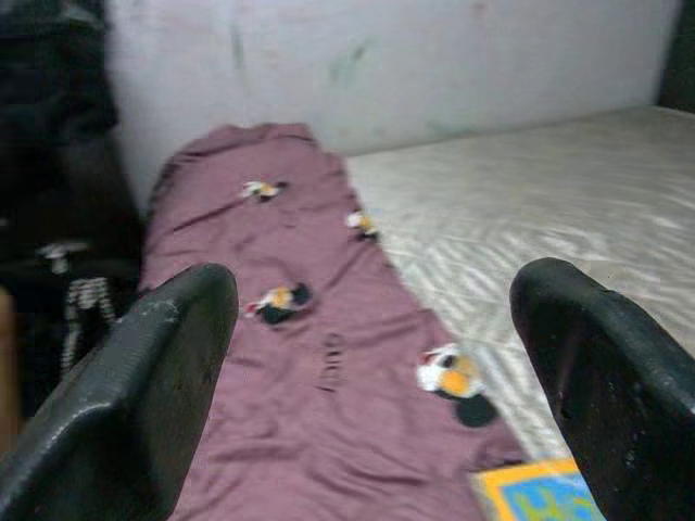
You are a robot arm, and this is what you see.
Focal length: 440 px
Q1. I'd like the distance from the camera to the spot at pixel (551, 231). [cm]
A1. 85.3 cm

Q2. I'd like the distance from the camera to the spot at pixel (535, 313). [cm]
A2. 9.3 cm

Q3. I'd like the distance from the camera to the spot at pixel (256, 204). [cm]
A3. 99.9 cm

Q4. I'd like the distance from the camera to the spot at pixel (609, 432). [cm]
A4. 6.8 cm

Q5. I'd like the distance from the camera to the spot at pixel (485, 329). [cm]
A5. 63.7 cm

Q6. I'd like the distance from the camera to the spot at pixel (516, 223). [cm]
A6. 89.3 cm

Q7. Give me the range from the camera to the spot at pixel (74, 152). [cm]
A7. 88.4 cm

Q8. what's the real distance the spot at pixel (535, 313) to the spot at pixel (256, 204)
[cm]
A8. 95.1 cm

